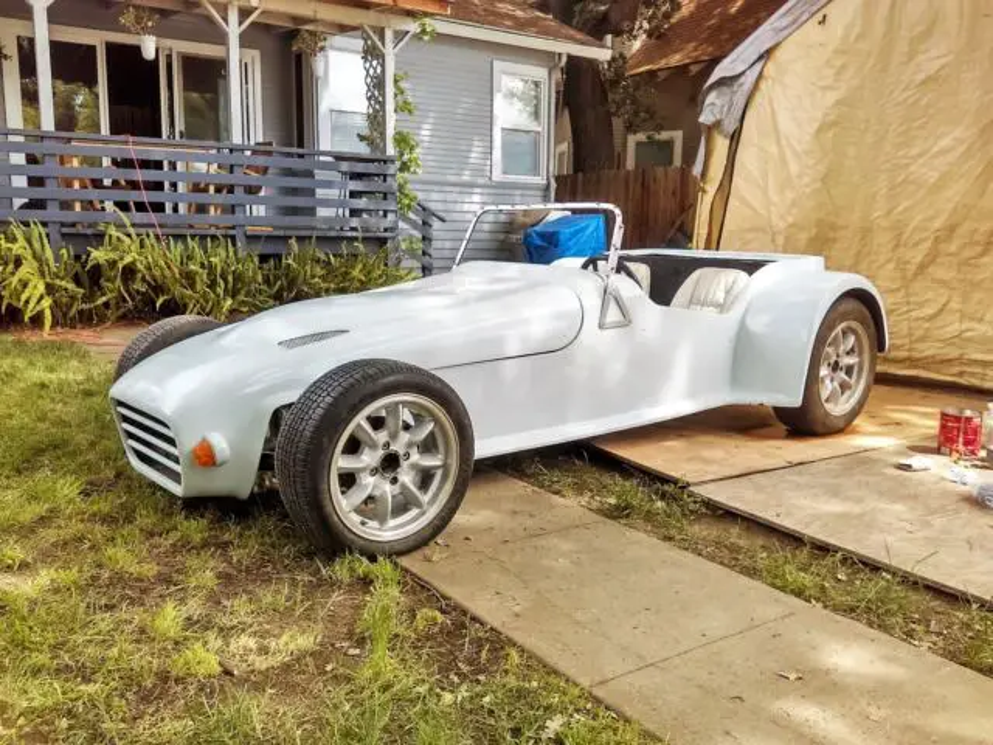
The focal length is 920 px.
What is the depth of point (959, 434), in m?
4.762
